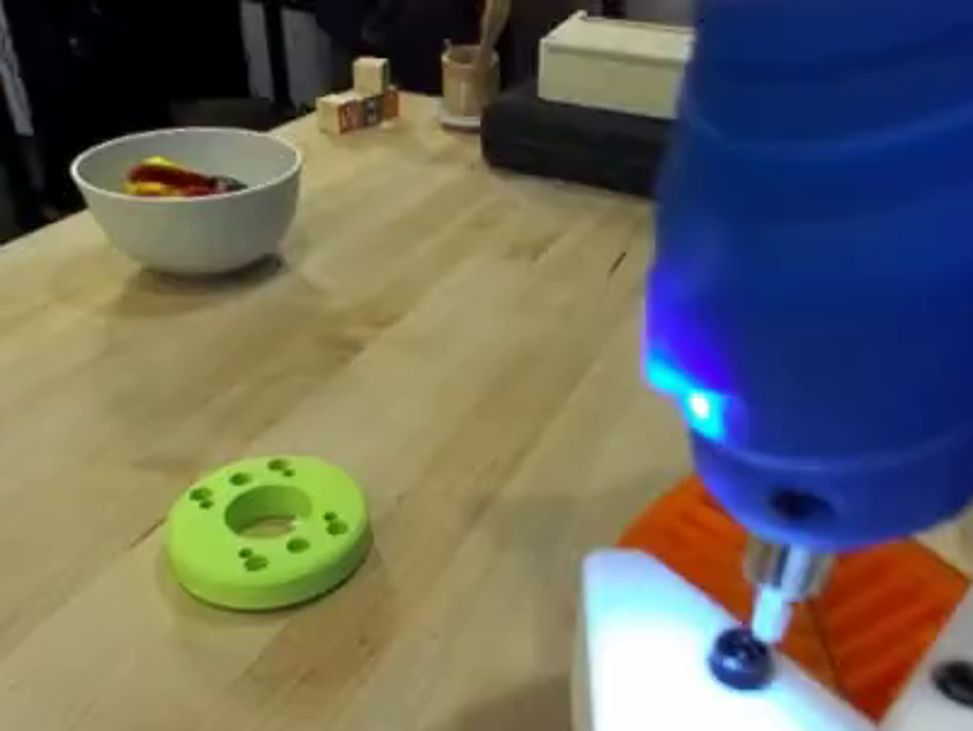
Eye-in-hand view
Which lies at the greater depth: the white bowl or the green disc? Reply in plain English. It's the white bowl.
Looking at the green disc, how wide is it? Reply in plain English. Looks like 8.6 cm.
